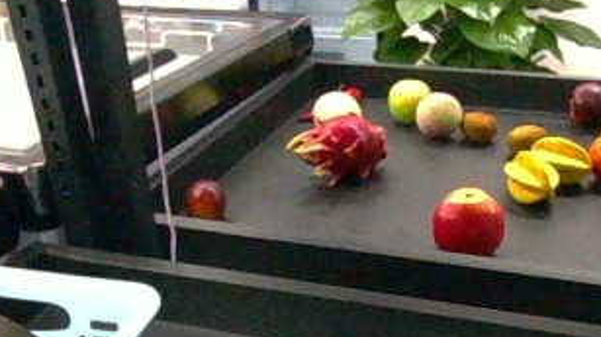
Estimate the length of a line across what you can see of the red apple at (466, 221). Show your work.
Real size ≈ 9.0 cm
Edges: (433, 221), (504, 221)
Apparent size = 504 - 433 = 71 px
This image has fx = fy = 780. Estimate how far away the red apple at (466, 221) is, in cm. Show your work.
Depth = focal length · real size / apparent size = 780 · 9.0 / 71 = 98.9 cm
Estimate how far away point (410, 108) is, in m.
1.424
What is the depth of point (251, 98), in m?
1.440
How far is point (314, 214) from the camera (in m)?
1.134
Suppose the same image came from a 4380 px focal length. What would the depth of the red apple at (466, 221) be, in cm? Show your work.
Depth = focal length · real size / apparent size = 4380 · 9.0 / 71 = 555.2 cm
